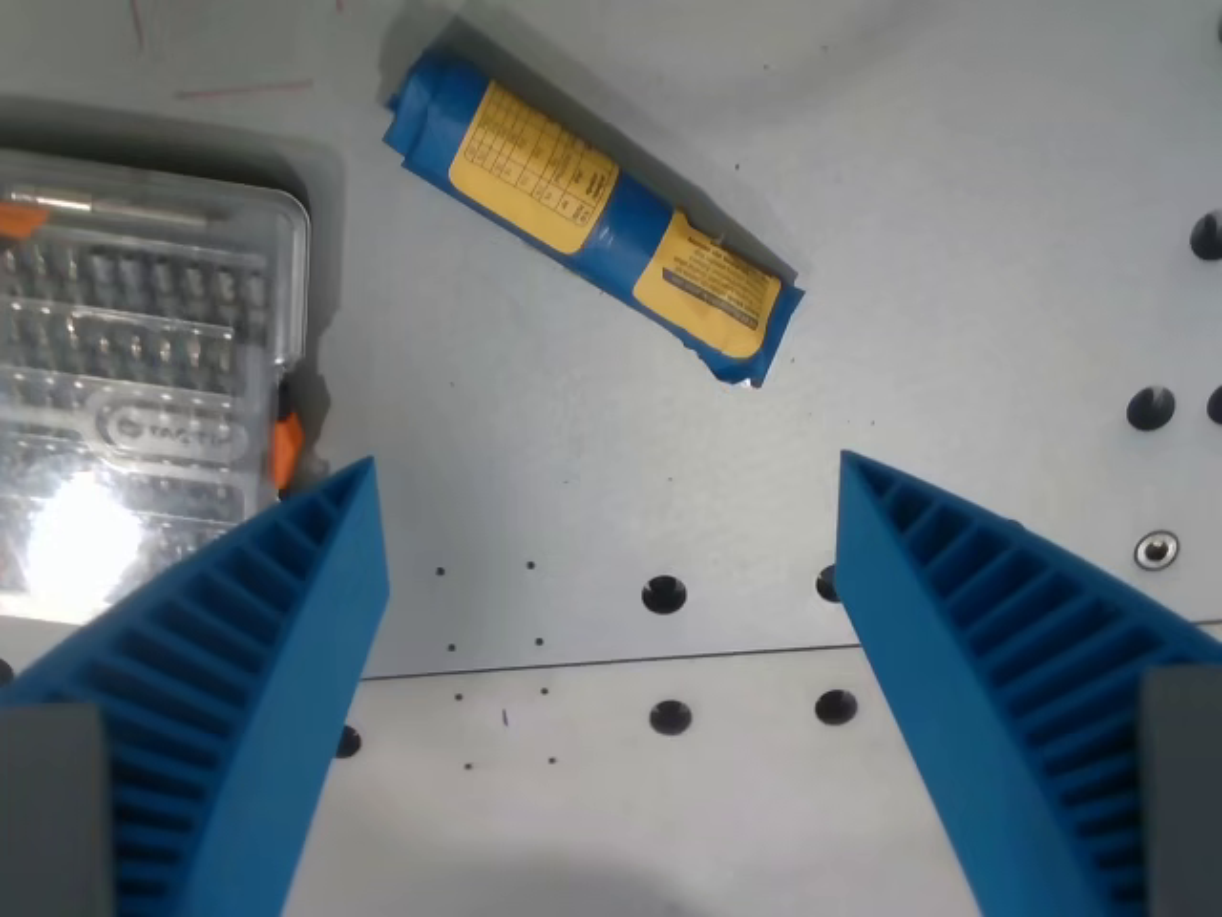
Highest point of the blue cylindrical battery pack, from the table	29 millimetres
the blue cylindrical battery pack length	147 millimetres
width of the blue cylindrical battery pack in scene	35 millimetres
